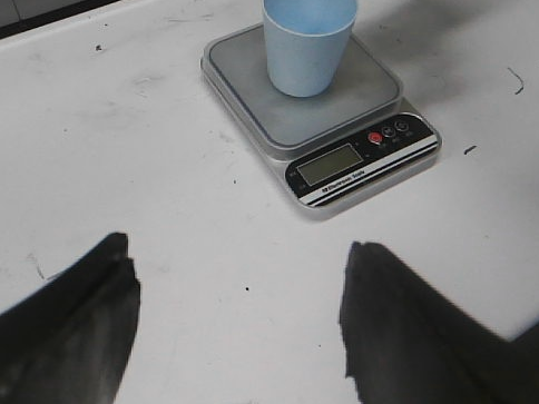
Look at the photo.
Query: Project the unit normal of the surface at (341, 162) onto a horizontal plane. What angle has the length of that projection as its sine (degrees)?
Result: 3°
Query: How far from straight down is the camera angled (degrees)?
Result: 32°
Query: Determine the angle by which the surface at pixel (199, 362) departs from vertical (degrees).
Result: 90°
